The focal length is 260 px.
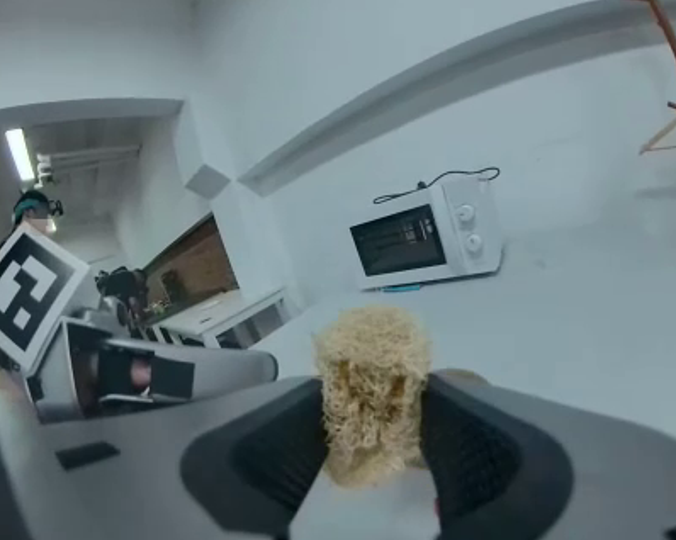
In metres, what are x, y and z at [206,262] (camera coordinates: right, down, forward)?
(-1.414, -0.068, 2.651)

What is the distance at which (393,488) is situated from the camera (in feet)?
0.661

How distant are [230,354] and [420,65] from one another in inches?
42.84

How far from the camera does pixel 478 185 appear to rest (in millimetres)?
507

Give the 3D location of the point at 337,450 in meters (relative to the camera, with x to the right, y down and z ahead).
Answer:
(-0.002, 0.082, 0.105)

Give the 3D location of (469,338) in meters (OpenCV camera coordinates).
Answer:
(0.212, 0.116, 0.381)

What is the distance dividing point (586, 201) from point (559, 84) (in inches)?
17.57

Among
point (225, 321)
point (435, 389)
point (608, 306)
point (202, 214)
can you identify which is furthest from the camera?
point (202, 214)

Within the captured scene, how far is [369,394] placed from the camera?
0.335ft

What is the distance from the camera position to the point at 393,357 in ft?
0.335

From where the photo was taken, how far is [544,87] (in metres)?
0.612

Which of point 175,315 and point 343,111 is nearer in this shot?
point 343,111

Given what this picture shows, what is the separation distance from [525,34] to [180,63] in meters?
2.096

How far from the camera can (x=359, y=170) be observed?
1215 mm

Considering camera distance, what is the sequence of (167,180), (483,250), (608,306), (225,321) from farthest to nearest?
1. (167,180)
2. (225,321)
3. (483,250)
4. (608,306)

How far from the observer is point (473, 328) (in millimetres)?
402

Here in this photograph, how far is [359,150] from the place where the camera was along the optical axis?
1.177 meters

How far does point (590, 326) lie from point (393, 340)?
364 mm

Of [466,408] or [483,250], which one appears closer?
[466,408]

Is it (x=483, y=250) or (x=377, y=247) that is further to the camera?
(x=377, y=247)

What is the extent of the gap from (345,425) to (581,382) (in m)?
0.285

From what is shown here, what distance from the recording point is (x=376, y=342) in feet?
0.347

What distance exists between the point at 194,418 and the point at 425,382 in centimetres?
8.6
